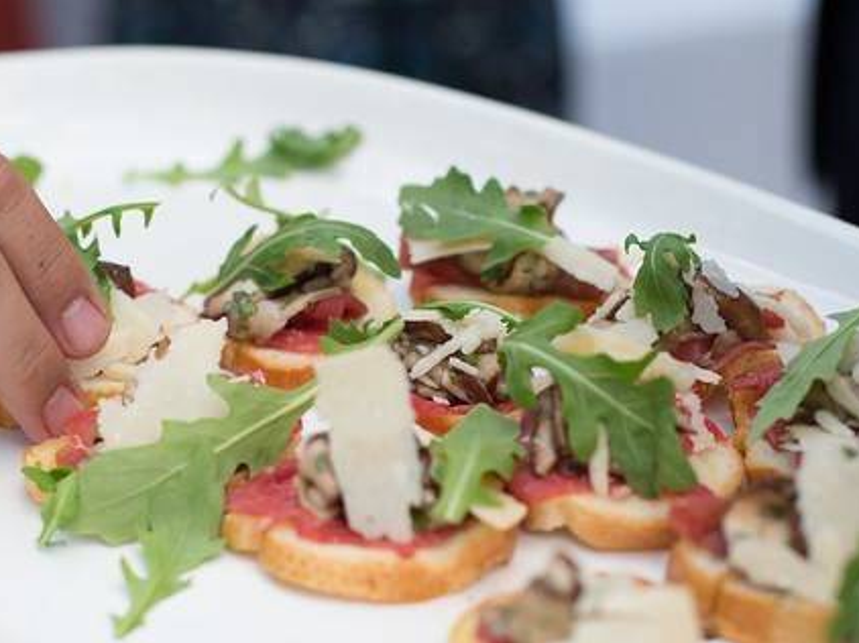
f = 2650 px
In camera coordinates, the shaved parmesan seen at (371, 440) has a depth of 23.6 inches.
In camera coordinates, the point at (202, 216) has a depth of 30.6 inches.
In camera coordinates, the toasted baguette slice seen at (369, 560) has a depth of 23.4 inches.
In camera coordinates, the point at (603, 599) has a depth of 21.6 inches.
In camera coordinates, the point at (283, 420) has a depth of 24.9 inches.
